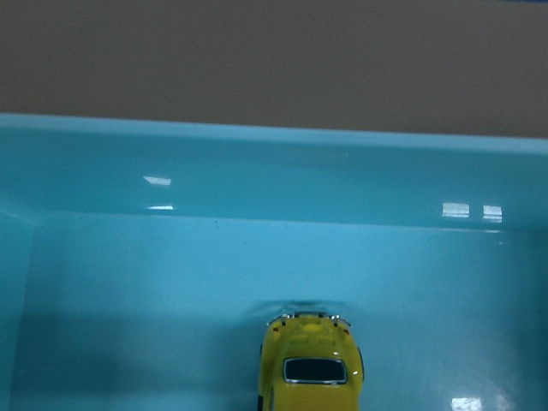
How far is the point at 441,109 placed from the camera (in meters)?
0.228

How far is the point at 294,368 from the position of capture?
0.560ft

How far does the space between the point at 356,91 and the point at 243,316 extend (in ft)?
0.466

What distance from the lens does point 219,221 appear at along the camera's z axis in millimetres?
220

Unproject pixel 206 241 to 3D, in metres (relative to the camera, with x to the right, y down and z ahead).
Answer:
(-0.037, 0.020, 0.217)

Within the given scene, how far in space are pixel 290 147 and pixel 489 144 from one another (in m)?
0.064

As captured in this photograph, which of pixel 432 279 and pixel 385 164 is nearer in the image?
pixel 385 164

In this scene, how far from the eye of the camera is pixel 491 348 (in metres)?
0.208

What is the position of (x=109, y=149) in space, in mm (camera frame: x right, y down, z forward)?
(-58, -19, 140)

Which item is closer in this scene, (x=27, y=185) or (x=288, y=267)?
(x=27, y=185)

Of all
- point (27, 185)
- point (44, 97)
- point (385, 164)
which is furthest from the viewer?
point (44, 97)

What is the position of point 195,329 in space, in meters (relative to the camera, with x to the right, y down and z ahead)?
(-0.041, 0.066, 0.208)

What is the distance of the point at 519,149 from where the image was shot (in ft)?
0.419

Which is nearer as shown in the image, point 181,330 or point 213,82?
point 181,330

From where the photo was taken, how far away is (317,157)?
0.138 meters

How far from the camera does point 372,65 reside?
0.233 metres

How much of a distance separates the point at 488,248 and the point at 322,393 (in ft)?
0.406

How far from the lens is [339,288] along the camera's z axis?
212 millimetres

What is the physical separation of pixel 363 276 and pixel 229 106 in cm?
12.1

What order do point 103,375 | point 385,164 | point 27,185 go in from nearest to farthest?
point 385,164 < point 27,185 < point 103,375

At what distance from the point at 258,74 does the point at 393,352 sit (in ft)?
0.560

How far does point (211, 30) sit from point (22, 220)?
0.496 ft

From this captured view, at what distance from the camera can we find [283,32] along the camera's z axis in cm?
23.6
